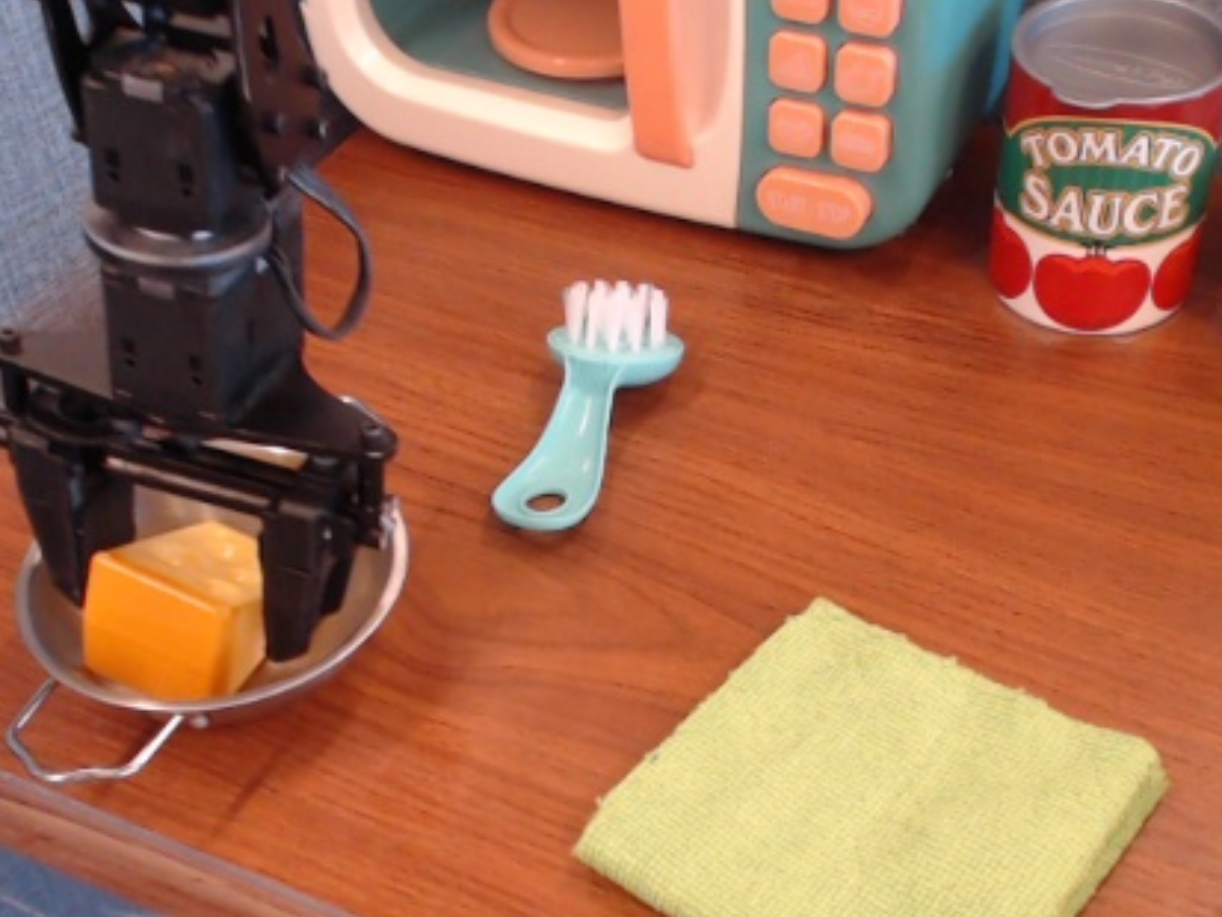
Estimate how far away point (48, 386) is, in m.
0.435
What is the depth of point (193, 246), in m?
0.384
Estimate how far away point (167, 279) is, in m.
0.392
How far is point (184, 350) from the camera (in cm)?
40.2
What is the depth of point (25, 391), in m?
0.431
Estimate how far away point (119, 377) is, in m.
0.412
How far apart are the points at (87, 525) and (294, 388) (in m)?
0.068
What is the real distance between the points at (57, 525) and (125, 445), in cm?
2.8
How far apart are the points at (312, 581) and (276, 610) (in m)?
0.016
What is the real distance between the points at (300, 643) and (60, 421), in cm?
7.7
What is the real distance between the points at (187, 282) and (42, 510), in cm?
8.2
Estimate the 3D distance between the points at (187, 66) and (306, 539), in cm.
10.8
